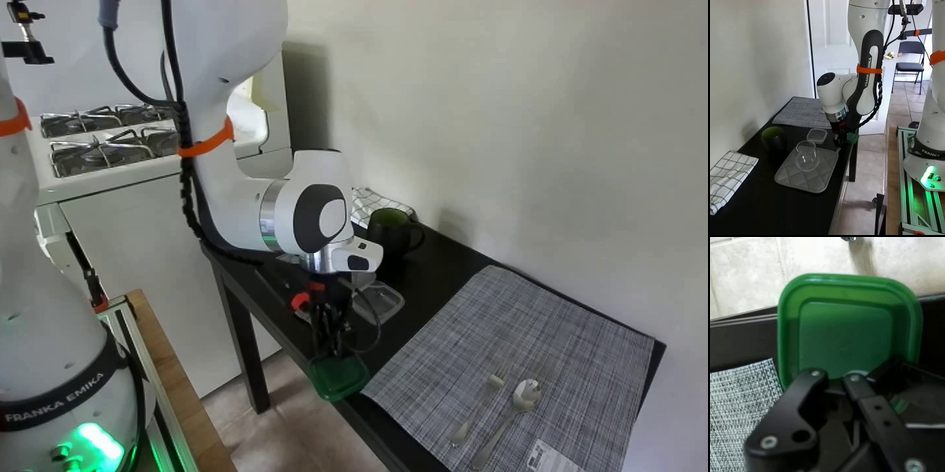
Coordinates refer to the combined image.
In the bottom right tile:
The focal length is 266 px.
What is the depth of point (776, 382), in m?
0.183
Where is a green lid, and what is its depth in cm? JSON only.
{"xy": [846, 334], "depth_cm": 15.7}
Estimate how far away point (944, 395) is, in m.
0.117
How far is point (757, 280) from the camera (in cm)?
97.7
